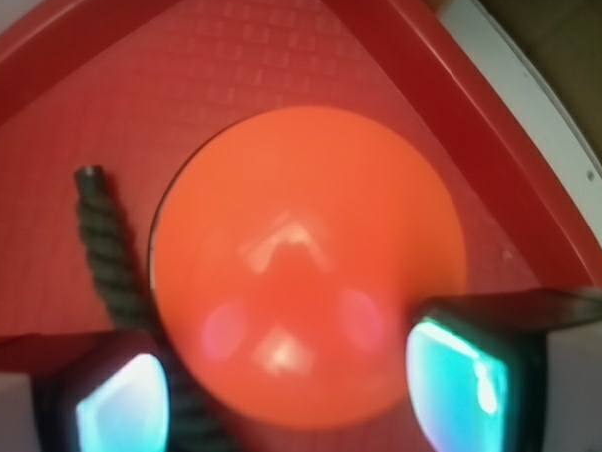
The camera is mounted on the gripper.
Q: closest to cam between pixel (13, 162) and pixel (424, 173)?
A: pixel (424, 173)
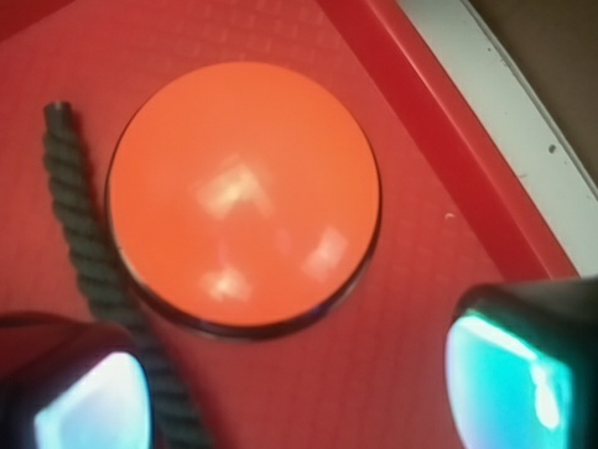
Q: closest to cam between pixel (368, 98) and pixel (362, 187)?
A: pixel (362, 187)
